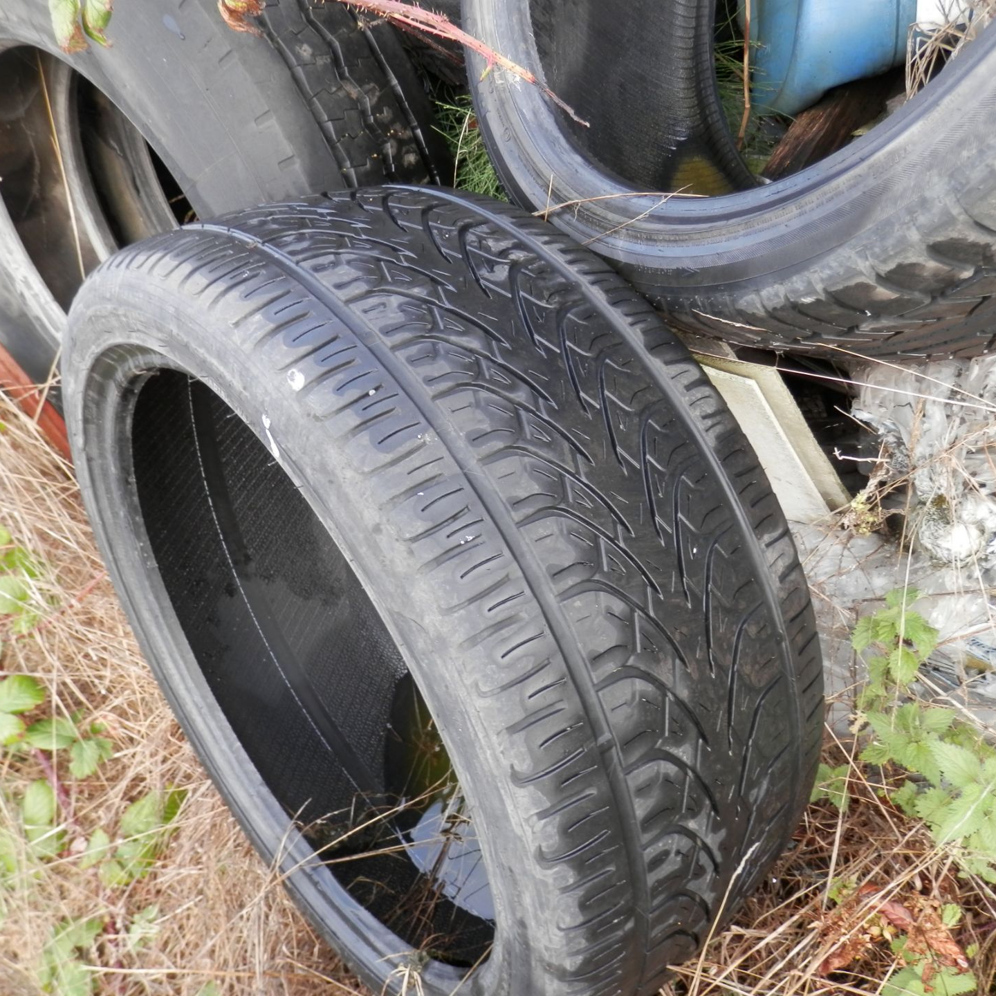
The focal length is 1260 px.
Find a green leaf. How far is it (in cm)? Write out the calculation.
Position in the image: (909, 739)
Edges: (864, 748), (950, 728)
Span in pixels = √((950 - 864)² + (748 - 728)²) = 88 px
Actual span ≈ 7.0 cm
Depth = focal length · actual span / span in pixels = 1260 · 7.0 / 88 = 100.2 cm
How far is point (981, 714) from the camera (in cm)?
109.8
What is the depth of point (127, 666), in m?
1.471
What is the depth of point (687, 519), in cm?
87.6
